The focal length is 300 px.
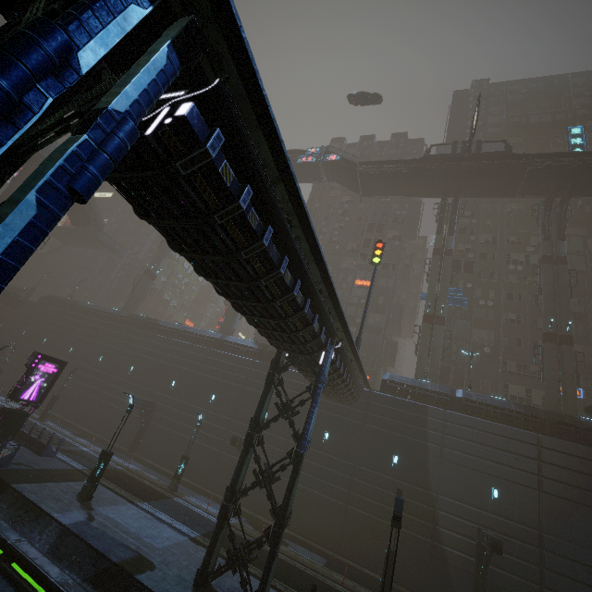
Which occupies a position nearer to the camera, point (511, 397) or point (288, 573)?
point (288, 573)

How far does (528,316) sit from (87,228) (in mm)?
68282

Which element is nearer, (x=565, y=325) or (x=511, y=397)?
(x=565, y=325)

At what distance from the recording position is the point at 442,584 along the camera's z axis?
19.2 metres

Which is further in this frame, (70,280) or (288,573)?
(70,280)

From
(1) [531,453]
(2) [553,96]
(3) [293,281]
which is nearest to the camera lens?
(3) [293,281]

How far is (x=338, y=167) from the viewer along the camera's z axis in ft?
136

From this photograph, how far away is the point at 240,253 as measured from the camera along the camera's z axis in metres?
7.61

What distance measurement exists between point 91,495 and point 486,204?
55132 mm

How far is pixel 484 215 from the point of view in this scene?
144 ft

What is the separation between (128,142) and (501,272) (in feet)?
150

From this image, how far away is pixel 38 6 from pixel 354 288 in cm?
4047

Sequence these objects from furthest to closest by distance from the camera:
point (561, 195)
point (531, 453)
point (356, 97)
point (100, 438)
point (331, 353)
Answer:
point (356, 97)
point (561, 195)
point (100, 438)
point (531, 453)
point (331, 353)

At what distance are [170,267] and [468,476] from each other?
63.1 meters

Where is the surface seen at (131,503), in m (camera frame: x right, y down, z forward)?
(-9.87, 12.49, 17.80)

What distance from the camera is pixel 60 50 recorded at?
10.6 ft

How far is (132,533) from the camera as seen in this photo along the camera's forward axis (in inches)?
571

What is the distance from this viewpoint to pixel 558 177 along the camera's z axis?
31016 millimetres

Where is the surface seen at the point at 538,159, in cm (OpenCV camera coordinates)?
(2512, -1412, 3062)

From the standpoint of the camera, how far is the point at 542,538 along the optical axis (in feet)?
61.6

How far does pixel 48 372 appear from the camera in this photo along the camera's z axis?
21.3 meters

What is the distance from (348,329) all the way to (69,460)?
22.4 metres

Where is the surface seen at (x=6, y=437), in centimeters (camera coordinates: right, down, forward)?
(-1901, 931, 1941)
